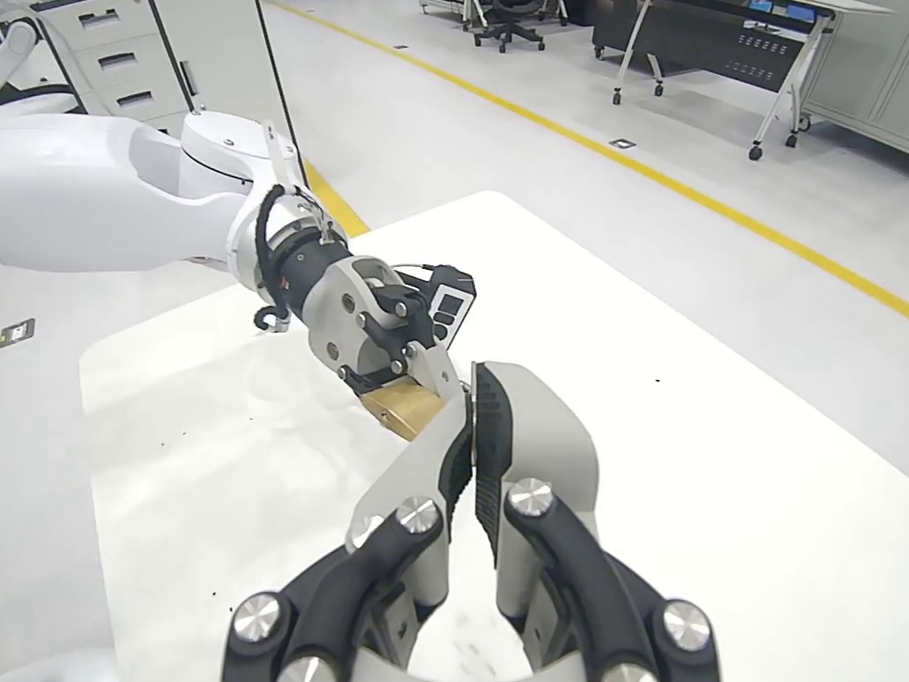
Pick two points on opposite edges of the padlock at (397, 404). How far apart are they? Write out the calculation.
Actual size ≈ 3.2 cm
Edges: (381, 424), (417, 383)
Apparent size = √((417 − 381)² + (424 − 383)²) = 55 px
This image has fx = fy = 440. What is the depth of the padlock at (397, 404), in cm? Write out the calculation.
Depth = focal length × actual size / apparent size = 440 × 3.2 / 55 = 25.6 cm
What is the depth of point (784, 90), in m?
2.153
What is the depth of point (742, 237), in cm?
186.7
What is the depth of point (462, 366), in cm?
45.5
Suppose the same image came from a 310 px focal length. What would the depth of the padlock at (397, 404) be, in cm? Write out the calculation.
Depth = focal length × actual size / apparent size = 310 × 3.2 / 55 = 18.0 cm
